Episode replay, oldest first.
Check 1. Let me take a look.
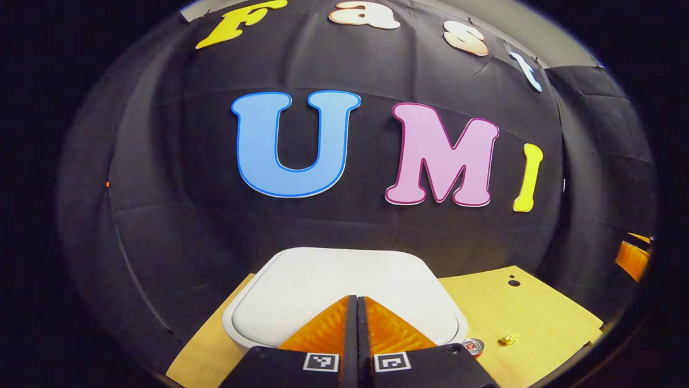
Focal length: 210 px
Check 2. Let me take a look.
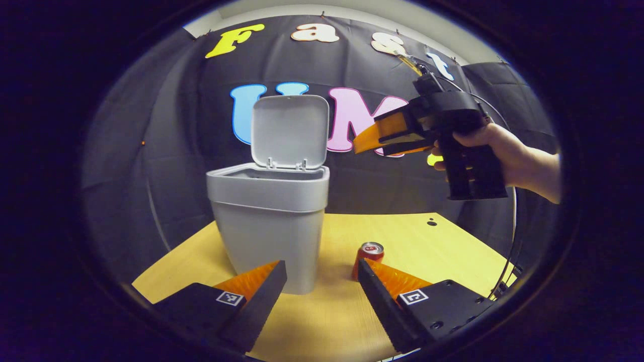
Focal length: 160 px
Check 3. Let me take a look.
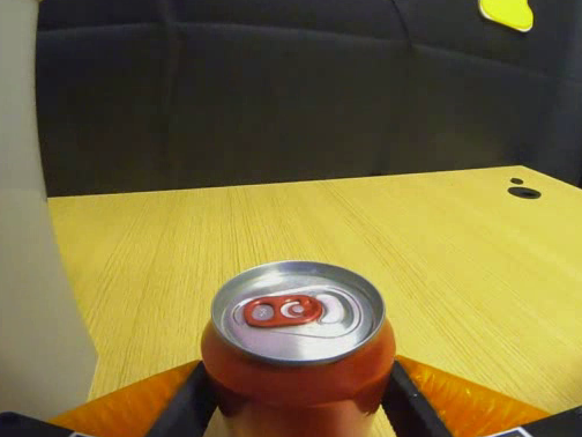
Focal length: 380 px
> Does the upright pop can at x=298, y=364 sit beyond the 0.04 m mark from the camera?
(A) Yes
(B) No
(A) Yes
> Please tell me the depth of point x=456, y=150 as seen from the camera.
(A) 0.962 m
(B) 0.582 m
(B) 0.582 m
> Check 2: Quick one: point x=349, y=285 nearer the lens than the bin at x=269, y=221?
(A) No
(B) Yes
(A) No
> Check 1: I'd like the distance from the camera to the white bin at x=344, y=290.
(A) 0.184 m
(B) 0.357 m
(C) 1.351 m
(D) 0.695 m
(A) 0.184 m
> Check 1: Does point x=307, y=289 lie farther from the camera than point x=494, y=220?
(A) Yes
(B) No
(B) No
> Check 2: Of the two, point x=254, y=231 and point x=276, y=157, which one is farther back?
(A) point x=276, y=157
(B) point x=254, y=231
(A) point x=276, y=157
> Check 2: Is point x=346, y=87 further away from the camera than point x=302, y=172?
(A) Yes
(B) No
(A) Yes
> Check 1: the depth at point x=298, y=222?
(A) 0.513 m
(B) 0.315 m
(A) 0.513 m
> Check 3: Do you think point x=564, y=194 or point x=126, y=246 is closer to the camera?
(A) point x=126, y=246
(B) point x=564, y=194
(A) point x=126, y=246
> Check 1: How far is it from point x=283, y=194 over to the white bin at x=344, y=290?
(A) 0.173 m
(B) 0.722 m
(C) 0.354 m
(C) 0.354 m
